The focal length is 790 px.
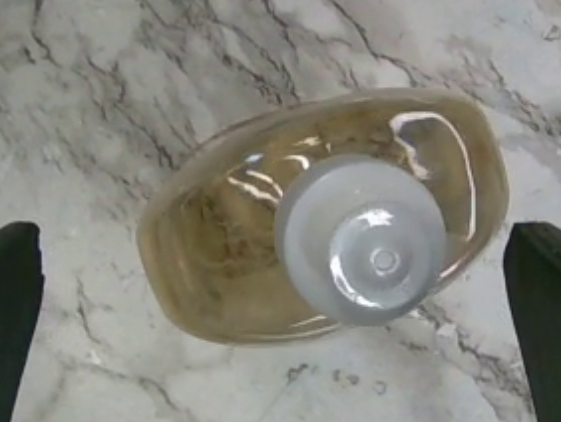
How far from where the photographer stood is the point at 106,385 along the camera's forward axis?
0.323m

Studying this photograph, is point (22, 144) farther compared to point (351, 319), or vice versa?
point (22, 144)

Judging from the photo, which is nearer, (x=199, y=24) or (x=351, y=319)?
(x=351, y=319)

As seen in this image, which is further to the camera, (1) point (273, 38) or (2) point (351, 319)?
(1) point (273, 38)

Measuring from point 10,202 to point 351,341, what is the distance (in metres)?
0.148

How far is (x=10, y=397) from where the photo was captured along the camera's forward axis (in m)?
0.138

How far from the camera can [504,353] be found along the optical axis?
33.8 centimetres

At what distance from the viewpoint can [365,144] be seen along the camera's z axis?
0.565ft

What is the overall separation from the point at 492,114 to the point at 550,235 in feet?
0.667

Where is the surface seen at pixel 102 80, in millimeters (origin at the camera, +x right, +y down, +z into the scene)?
(-70, -52, 308)

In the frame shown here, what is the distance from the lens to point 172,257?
0.182m

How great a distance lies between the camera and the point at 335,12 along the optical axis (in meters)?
0.314

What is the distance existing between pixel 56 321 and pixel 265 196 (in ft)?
0.581

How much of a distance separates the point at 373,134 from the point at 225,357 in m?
0.176

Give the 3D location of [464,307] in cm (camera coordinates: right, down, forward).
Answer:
(7.8, 4.0, 33.4)

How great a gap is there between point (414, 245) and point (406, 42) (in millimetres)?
203

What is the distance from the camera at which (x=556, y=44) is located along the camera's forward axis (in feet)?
1.064

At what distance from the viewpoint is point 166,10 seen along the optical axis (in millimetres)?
307

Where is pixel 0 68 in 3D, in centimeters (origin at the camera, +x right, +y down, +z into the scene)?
(-10.8, -5.6, 30.4)

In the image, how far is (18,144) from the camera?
0.308 m

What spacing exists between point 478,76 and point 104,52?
153 millimetres
